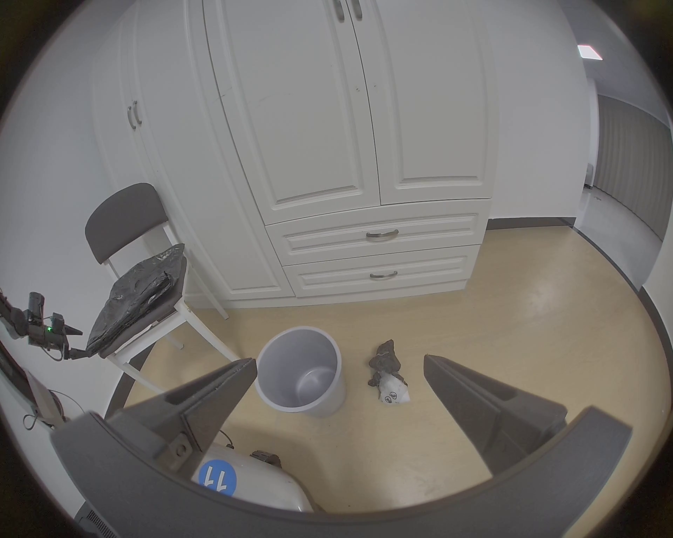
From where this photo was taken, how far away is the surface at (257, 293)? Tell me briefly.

It's about 84.3 centimeters away.

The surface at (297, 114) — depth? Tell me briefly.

I'd estimate 38.8 centimeters.

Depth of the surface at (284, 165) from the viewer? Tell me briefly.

Maybe 48.0 centimeters.

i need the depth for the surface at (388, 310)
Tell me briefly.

Maybe 77.6 centimeters.

